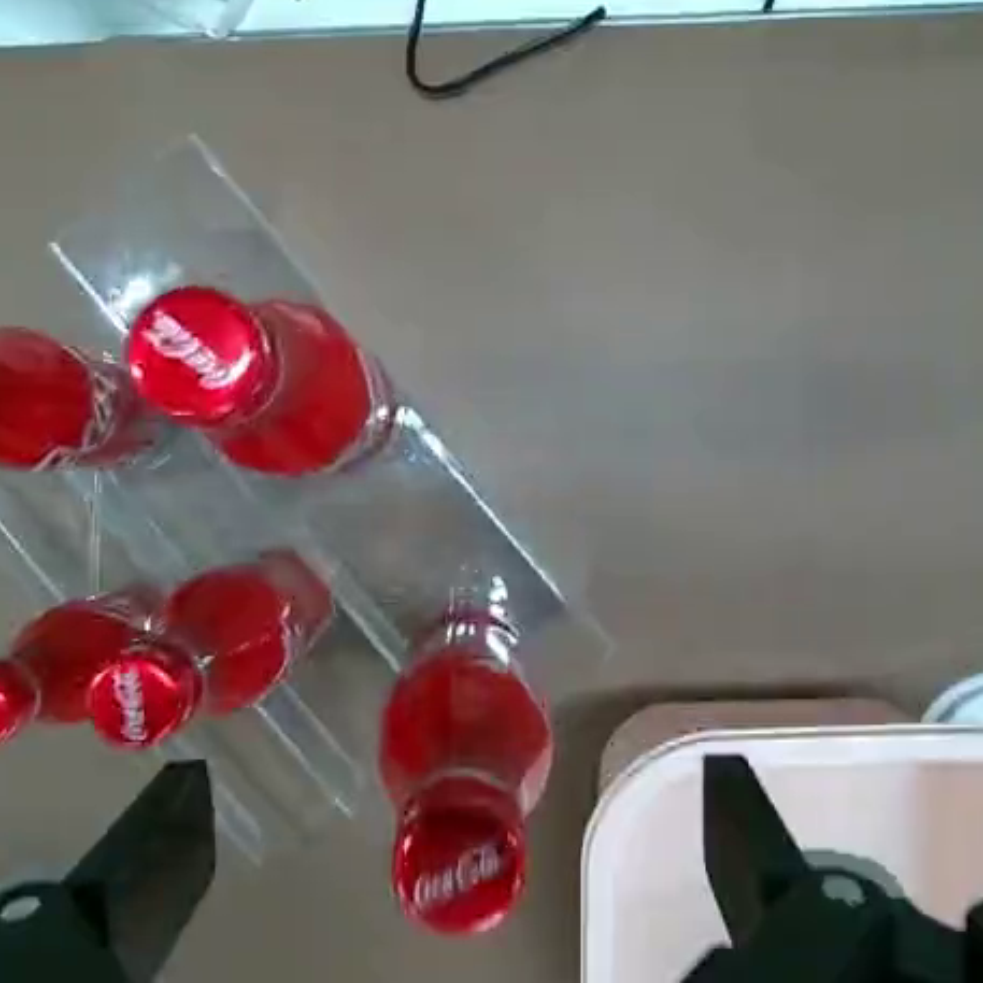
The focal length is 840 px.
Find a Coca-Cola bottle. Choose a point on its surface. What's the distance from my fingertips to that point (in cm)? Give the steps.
Where the fingertips would meet: at (464, 762), depth ≈ 15.6 cm
Coca-Cola bottle: at (233, 629), depth ≈ 28.4 cm
Forward = object depth − fingertip depth = 28.4 − 15.6 = 12.8 cm
Right of the fingertips ≈ -8.6 cm
Down from the fingertips ≈ 0.0 cm
Straight-line distance = √(forward² + right² + down²) = √(12.8² + (-8.6)² + 0.0²) = 15.4 cm
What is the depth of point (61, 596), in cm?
49.3
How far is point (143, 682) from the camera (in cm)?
22.8
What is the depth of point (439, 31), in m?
0.494
